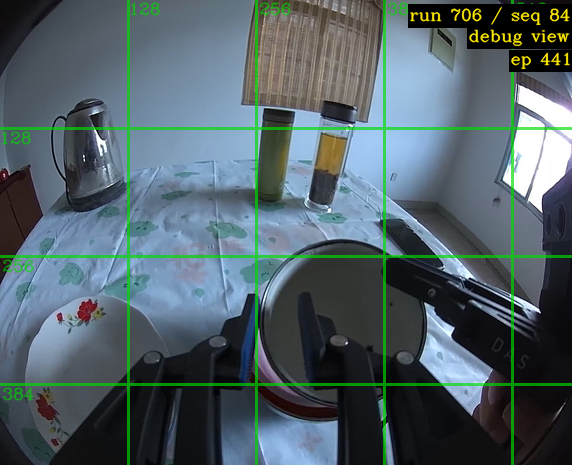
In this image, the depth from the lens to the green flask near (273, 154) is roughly thirty-nine centimetres.
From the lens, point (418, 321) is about twelve centimetres away.
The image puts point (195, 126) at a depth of one hundred forty-one centimetres.
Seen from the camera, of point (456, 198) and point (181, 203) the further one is point (456, 198).
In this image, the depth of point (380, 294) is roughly fourteen centimetres.
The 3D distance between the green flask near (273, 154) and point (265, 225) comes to fourteen centimetres.
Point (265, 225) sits thirty-seven centimetres from the camera.
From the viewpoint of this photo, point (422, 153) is two hundred nine centimetres away.
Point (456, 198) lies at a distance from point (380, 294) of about three hundred thirty-nine centimetres.
